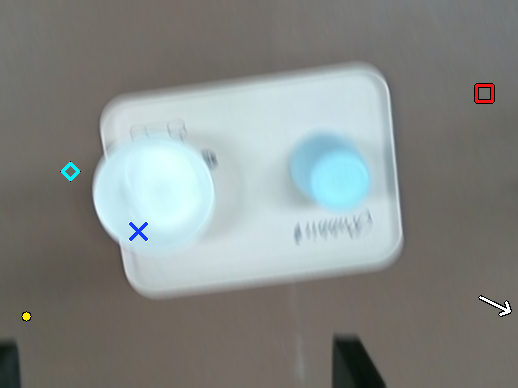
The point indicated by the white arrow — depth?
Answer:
The point indicated by the white arrow has a depth from the camera of 63.4 cm.
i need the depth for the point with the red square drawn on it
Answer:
The distance between the lens and the point with the red square drawn on it is 57.5 cm.
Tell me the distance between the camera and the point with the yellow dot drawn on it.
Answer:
In camera coordinates, the point with the yellow dot drawn on it has a depth of 59.4 cm.
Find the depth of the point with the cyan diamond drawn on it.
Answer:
The distance from the camera to the point with the cyan diamond drawn on it comes out to 56.0 cm.
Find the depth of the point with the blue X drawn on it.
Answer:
The camera sees the point with the blue X drawn on it at a depth of 54.5 cm.
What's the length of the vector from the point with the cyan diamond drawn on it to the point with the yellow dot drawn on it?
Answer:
Straight-line distance, the point with the cyan diamond drawn on it to the point with the yellow dot drawn on it: 17.8 cm.
